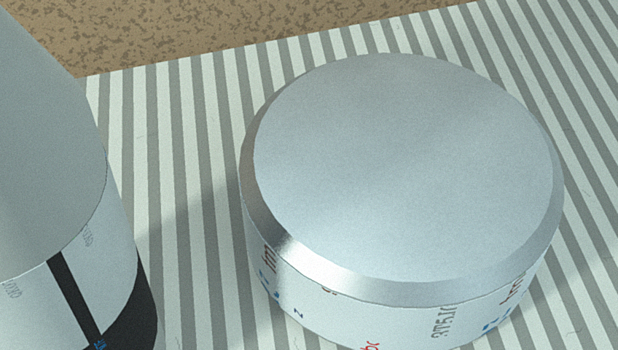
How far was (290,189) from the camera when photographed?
17.6 cm

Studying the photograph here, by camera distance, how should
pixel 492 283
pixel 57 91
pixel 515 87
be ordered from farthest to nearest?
pixel 515 87 > pixel 492 283 > pixel 57 91

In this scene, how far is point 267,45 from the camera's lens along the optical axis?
262 millimetres

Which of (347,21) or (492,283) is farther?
(347,21)

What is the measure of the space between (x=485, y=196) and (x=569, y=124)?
8.0 cm

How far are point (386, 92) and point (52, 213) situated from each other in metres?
0.110

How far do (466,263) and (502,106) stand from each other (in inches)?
2.10

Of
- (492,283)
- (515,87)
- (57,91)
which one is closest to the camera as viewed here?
(57,91)

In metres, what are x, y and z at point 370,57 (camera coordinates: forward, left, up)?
(0.207, -0.018, 0.034)

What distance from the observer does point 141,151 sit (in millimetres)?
229

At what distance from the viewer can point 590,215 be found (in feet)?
0.707

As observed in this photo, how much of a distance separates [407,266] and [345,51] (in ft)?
0.388

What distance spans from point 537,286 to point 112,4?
15.8cm

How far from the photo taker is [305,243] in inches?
6.54

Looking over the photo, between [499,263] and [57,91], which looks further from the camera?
[499,263]

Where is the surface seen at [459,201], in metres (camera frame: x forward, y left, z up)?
(0.174, -0.037, -0.007)

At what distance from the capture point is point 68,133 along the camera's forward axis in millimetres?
112

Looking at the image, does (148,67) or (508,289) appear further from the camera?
(148,67)

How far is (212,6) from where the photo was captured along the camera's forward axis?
0.244 metres

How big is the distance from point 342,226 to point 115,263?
0.056 m

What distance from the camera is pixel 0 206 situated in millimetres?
104

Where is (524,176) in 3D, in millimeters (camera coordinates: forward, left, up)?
(180, -54, 0)

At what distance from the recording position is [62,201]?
0.370 ft
